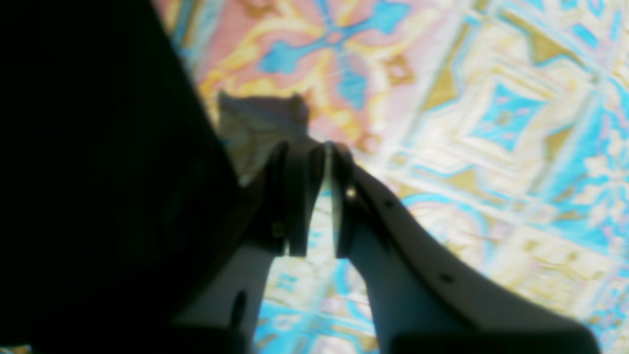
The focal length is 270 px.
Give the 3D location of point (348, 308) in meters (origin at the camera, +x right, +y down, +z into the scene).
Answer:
(0.019, 0.073, 0.151)

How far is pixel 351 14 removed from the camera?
0.344 ft

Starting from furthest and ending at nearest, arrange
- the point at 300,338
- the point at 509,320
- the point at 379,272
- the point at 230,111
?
the point at 300,338 → the point at 230,111 → the point at 379,272 → the point at 509,320

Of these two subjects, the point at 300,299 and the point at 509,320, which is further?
the point at 300,299

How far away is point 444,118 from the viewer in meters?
0.123

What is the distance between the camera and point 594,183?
145mm

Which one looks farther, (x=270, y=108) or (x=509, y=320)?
(x=270, y=108)

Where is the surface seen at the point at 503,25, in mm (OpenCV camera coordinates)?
(81, -65, 113)

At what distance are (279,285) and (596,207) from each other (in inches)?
7.22

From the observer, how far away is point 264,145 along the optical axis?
11.6 centimetres

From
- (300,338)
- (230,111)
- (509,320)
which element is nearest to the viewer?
(509,320)

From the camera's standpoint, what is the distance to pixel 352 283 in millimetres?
146

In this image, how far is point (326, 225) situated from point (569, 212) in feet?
0.455

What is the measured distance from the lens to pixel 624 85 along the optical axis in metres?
0.129

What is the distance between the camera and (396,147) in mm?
125

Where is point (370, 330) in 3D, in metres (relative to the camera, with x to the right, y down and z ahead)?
(0.033, 0.090, 0.158)

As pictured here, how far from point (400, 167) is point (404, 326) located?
78 mm

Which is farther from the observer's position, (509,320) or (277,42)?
(277,42)

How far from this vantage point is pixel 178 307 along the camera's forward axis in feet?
0.157

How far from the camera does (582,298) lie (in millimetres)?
171

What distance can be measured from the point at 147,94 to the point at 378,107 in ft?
0.309

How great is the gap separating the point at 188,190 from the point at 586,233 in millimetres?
220
